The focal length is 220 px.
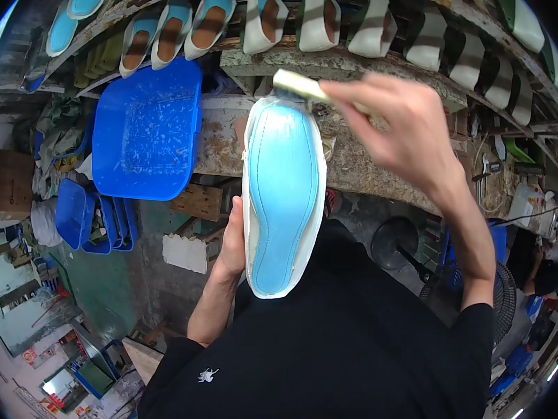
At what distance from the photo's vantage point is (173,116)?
0.752m

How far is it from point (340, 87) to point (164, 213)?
1.815m

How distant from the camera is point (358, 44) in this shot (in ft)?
1.068

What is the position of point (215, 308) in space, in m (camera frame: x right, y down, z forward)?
(-0.110, 0.174, 0.338)

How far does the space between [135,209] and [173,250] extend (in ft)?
2.826

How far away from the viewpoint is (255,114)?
0.685ft

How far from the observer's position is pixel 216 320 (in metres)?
0.352

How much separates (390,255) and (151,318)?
250.0 cm

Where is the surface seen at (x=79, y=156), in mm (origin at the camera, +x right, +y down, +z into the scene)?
(-1307, -353, 919)

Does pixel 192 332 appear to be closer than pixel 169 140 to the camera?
Yes

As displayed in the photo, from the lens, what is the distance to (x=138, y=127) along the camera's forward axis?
787mm

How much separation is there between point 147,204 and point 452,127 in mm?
2140

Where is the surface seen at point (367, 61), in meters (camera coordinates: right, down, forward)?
(0.215, -0.354, 0.392)

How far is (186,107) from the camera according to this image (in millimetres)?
739

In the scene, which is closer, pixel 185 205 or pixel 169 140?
pixel 169 140

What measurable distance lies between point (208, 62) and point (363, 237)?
56.12 inches

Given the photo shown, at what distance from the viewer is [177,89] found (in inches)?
28.21

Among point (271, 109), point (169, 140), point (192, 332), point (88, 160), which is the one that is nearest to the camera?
point (271, 109)

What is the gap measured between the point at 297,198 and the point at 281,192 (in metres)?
0.019

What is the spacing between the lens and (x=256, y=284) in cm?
28.1

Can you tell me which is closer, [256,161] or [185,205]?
[256,161]

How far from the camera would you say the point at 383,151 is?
0.542 feet

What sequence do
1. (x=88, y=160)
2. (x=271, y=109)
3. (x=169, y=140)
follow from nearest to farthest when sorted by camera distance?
(x=271, y=109)
(x=169, y=140)
(x=88, y=160)
